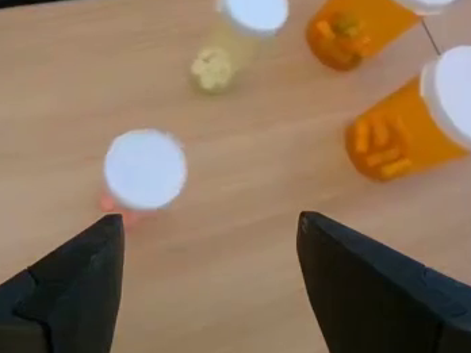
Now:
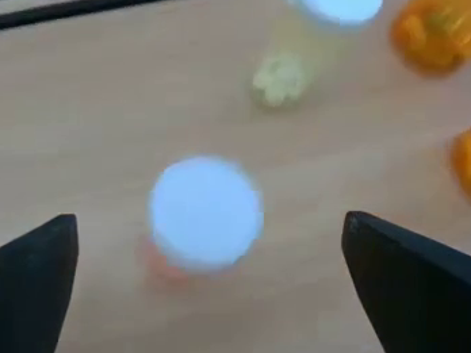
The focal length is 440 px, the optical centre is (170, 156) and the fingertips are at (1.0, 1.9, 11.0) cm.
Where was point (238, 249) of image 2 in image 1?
[169, 199]
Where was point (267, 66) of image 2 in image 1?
[202, 57]
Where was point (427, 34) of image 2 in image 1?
[335, 35]
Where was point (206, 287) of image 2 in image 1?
[146, 234]
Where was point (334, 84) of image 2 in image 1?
[258, 73]
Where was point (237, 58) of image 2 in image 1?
[180, 48]
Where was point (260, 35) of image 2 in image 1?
[199, 29]
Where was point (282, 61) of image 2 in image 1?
[213, 54]
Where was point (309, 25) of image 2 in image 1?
[233, 29]
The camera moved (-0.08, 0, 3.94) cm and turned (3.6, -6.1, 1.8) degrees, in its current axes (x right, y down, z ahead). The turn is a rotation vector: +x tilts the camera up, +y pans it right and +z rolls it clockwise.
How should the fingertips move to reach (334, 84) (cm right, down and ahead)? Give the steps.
In image 1: (258, 73)
Lens distortion: small
Without the rotation = (258, 73) rotated by (-3.6, 6.1, -1.8) degrees = (305, 96)
Disparity in x = 305 - 334 = -29 px
Pixels from centre = 305 - 170 = 135 px
Depth = (focal length * move right - pixels from centre * move ahead) / disparity = (440 * (-0.08) - 135 * 3.94) / (-29) = (-35.2 - 531.9) / (-29) = -567.1 / (-29) = 19.6 cm
Right of the camera = (x - centre x) * depth / focal length = (334 - 170) * 19.6 / 440 = 7.3 cm
Down from the camera = (y - centre y) * depth / focal length = (84 - 156) * 19.6 / 440 = -3.2 cm
Offset = (right, down, depth) - fingertips = (7.3, -3.2, 19.6) - (1.0, 1.9, 11.0) = (6.3, -5.1, 8.6) cm
Would closing now pinch that exact spot? no
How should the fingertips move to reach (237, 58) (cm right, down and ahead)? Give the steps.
In image 1: (180, 48)
Lens distortion: small
Without the rotation = (180, 48) rotated by (-3.6, 6.1, -1.8) degrees = (224, 75)
Disparity in y = 75 - 58 = 17 px
Pixels from centre = 75 - 156 = -81 px
Depth = (focal length * move down - pixels from centre * move ahead) / disparity = (440 * 0 - (-81) * 3.94) / 17 = (0 - (-319.14)) / 17 = 319.14 / 17 = 18.8 cm
Right of the camera = (x - centre x) * depth / focal length = (237 - 170) * 18.8 / 440 = 2.9 cm
Down from the camera = (y - centre y) * depth / focal length = (58 - 156) * 18.8 / 440 = -4.2 cm
Offset = (right, down, depth) - fingertips = (2.9, -4.2, 18.8) - (1.0, 1.9, 11.0) = (1.9, -6.1, 7.8) cm
Would closing now pinch that exact spot? no
